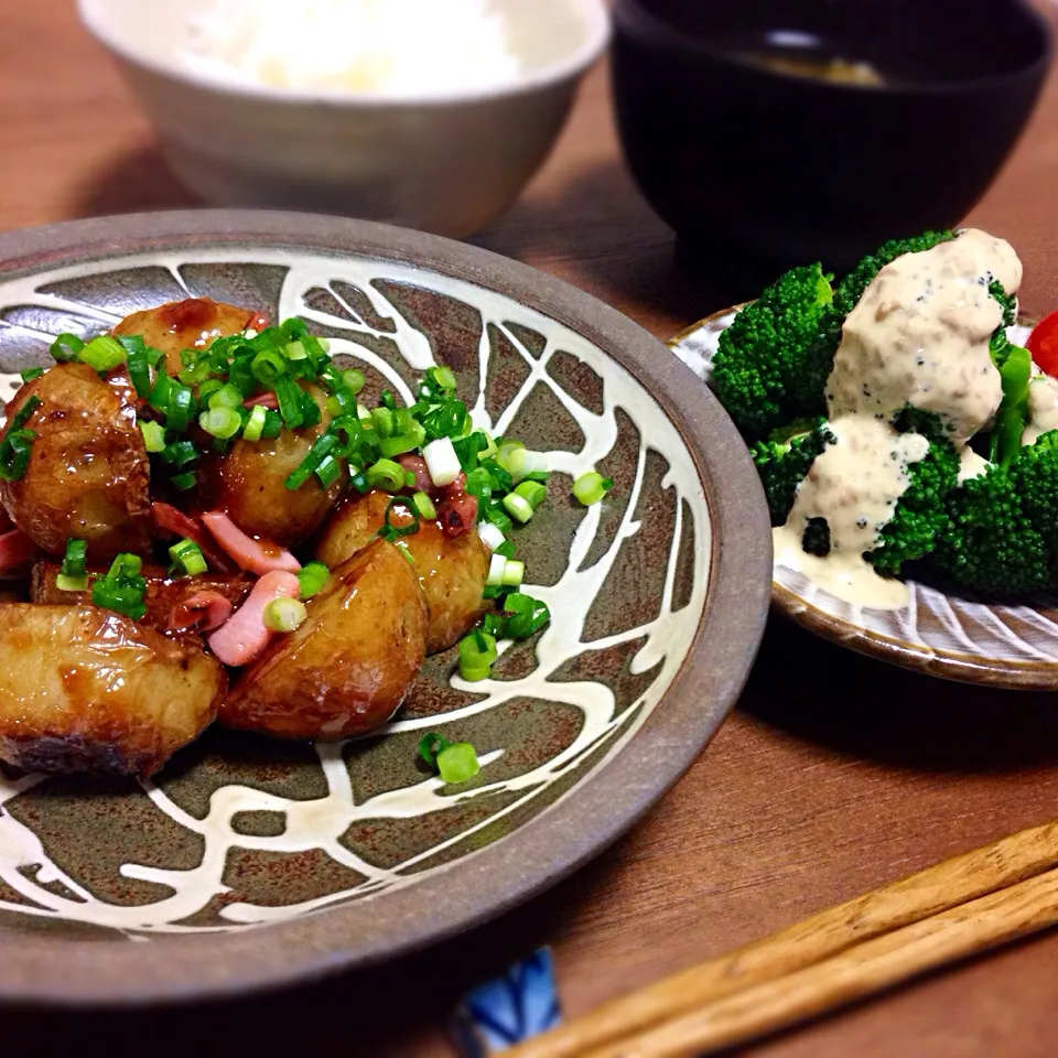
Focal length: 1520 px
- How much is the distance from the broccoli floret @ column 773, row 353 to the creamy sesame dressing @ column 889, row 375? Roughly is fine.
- In the real scene, the broccoli floret @ column 773, row 353 and the creamy sesame dressing @ column 889, row 375 are separated by 3 cm, point to point.
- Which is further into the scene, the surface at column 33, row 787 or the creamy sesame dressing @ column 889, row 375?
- Of the surface at column 33, row 787 and the creamy sesame dressing @ column 889, row 375, the camera is farther from the creamy sesame dressing @ column 889, row 375.
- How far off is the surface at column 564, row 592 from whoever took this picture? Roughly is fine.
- The distance from the camera to the surface at column 564, row 592 is 31 cm.
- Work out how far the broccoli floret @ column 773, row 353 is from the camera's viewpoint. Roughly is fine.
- The camera is separated from the broccoli floret @ column 773, row 353 by 34 cm.
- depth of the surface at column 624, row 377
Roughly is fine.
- The surface at column 624, row 377 appears at a camera distance of 32 cm.
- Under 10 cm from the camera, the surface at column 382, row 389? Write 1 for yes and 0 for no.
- 0
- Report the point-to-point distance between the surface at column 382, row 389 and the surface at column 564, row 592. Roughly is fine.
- The distance of the surface at column 382, row 389 from the surface at column 564, row 592 is about 7 cm.
